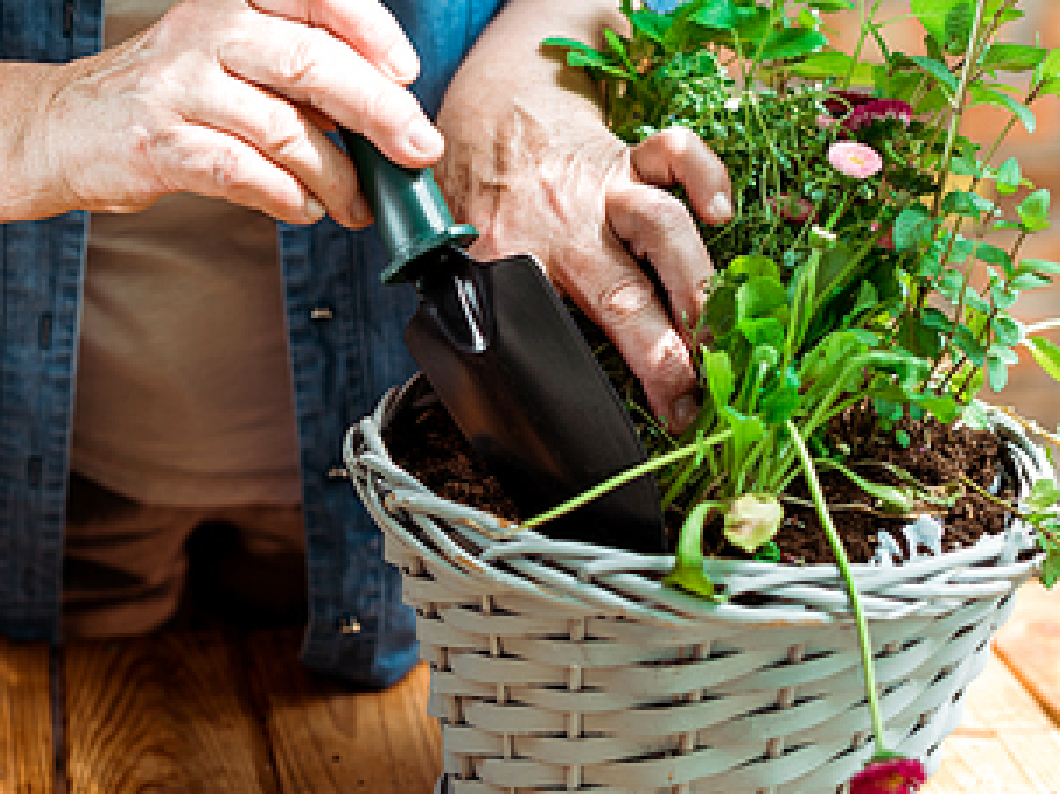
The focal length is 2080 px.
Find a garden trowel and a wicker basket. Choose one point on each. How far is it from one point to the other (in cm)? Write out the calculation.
Garden trowel: at (512, 365), depth ≈ 91.4 cm
Wicker basket: at (676, 718), depth ≈ 87.4 cm
Offset in the image plane ≈ 16.2 cm
Depth offset = 91.4 − 87.4 = 4.0 cm
Straight-line distance = √(offset in the image plane² + depth offset²) = √(16.2² + 4.0²) = 16.7 cm
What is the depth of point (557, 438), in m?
0.905
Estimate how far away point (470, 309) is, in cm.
93.3
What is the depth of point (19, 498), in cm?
128.2
